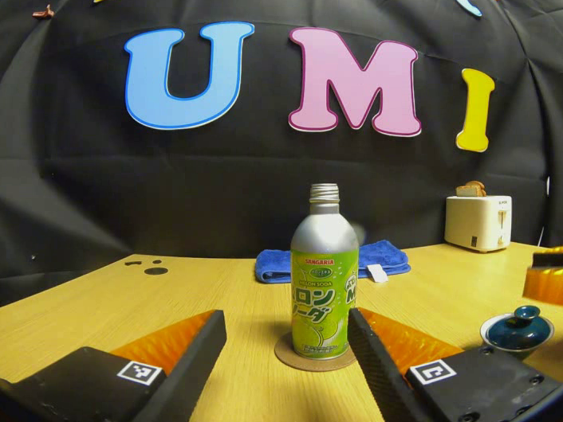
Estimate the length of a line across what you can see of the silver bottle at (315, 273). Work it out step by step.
Actual size ≈ 5.6 cm
Edges: (291, 273), (357, 273)
Apparent size = 357 - 291 = 66 px
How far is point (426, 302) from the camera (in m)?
0.324
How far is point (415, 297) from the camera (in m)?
0.347
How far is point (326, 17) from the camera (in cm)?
52.0
